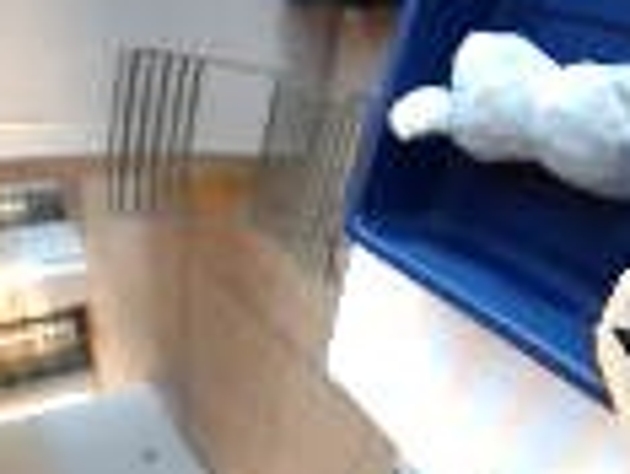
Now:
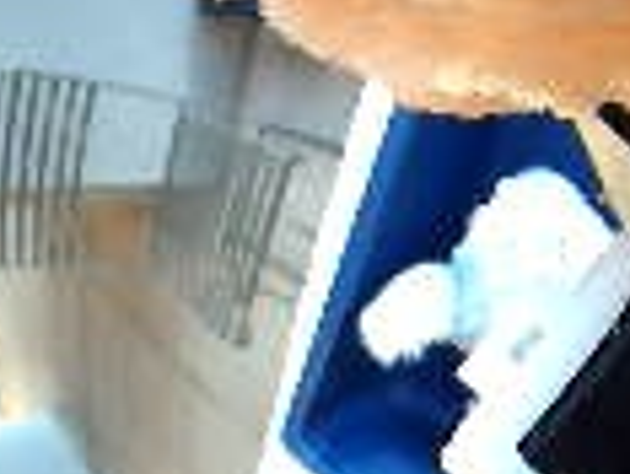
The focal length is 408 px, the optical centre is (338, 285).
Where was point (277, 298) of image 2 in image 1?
hidden
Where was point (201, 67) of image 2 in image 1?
[292, 46]
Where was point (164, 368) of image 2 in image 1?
[258, 330]
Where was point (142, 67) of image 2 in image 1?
[241, 46]
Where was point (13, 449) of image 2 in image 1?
[108, 412]
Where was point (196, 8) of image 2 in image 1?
out of view
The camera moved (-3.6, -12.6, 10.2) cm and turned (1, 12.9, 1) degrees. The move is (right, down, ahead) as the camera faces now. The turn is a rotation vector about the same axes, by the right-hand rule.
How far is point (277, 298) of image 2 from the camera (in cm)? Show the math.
Same point in image 1: hidden, so can't triangulate
Depth ≈ 141.5 cm
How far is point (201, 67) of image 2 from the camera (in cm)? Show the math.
Same point in image 1: (292, 46)
Lens distortion: too large to triangulate
Depth ≈ 119.4 cm
